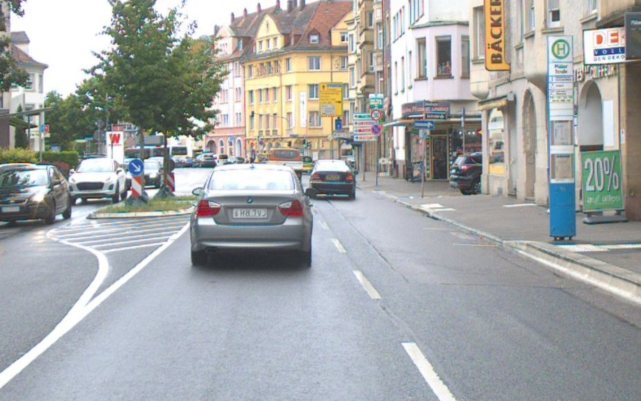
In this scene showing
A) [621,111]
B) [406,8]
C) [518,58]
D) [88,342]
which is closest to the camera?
[88,342]

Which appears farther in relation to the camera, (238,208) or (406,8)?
(406,8)

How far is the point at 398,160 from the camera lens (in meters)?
72.0

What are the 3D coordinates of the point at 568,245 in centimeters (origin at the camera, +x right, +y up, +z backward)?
(401, -69, -1830)

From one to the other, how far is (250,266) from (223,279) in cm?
141

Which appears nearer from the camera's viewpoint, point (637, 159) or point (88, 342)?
point (88, 342)

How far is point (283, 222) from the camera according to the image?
15.1m

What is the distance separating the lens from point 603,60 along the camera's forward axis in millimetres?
23244

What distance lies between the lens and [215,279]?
1451cm

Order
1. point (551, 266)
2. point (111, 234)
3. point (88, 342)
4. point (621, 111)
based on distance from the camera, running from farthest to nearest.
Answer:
point (621, 111)
point (111, 234)
point (551, 266)
point (88, 342)

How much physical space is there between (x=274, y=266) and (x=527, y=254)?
228 inches

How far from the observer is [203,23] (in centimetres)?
3069

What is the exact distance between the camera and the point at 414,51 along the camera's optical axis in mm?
57024

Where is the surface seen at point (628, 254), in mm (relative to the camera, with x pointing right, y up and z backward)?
(4542, -761, -16724)

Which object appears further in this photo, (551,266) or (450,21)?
(450,21)

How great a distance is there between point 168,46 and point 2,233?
727 cm

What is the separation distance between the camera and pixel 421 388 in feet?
25.5

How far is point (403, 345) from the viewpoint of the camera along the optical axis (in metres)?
9.45

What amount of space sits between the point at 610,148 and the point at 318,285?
14.3 m

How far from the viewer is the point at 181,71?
3073 cm

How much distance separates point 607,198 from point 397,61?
47852mm

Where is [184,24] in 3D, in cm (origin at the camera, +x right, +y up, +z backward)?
(-371, 457, -3038)

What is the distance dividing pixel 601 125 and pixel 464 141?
26054 mm
